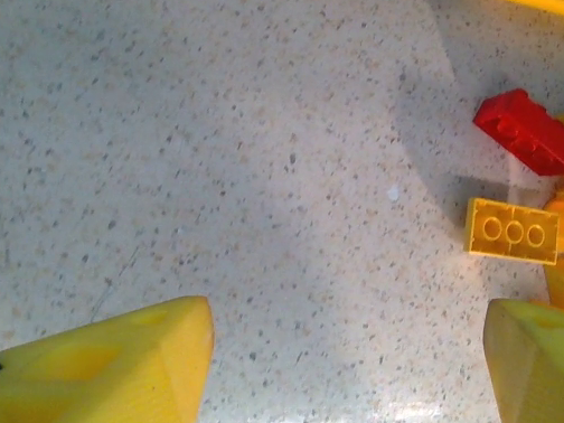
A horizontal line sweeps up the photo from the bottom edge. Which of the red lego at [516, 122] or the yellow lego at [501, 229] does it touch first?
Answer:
the yellow lego
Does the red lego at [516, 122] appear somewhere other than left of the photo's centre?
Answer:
yes
